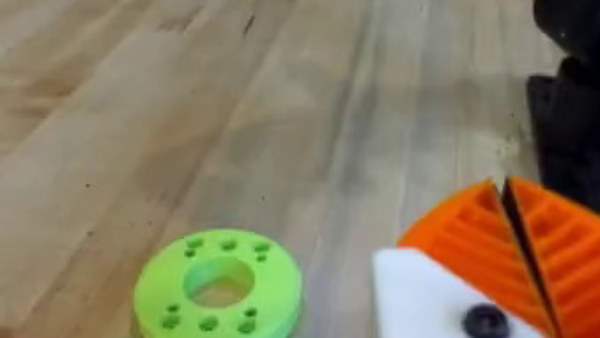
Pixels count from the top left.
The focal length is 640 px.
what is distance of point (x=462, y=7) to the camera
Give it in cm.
72.0 cm
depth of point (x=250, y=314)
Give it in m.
0.340 m
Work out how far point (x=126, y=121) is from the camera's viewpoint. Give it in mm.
516 mm
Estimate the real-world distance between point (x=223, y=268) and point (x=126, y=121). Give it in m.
0.197 m
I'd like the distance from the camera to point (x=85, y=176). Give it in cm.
45.8 cm
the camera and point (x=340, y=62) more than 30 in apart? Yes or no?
no
